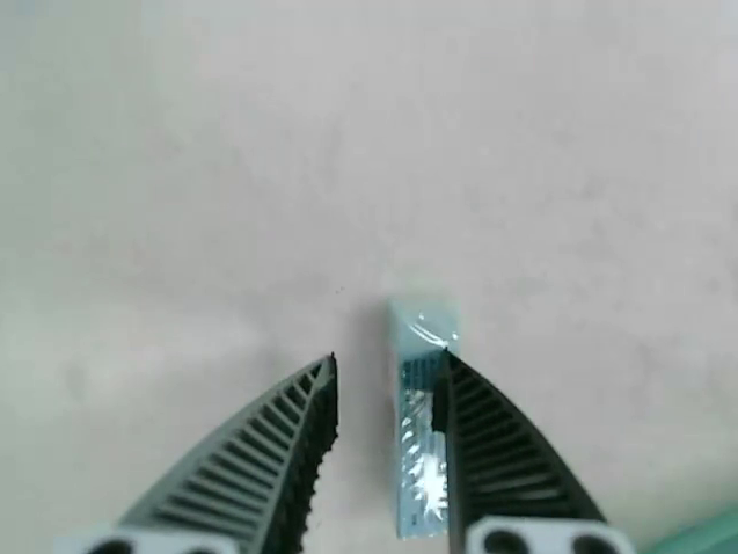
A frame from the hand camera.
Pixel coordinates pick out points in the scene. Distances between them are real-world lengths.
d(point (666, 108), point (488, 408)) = 10.8 centimetres
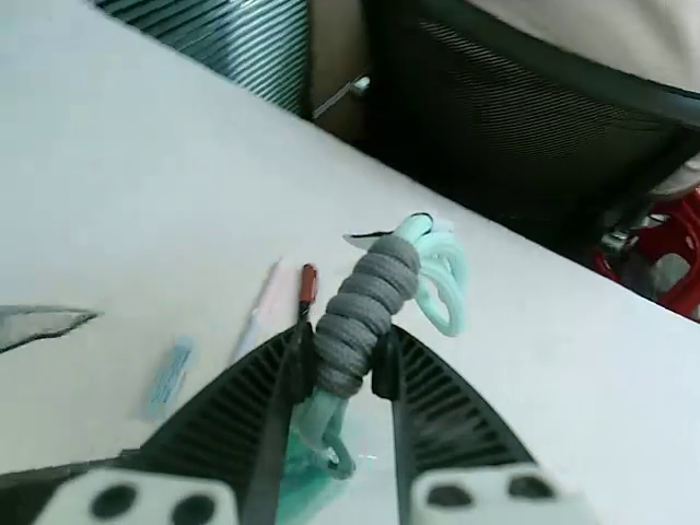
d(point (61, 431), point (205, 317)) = 13.5 centimetres
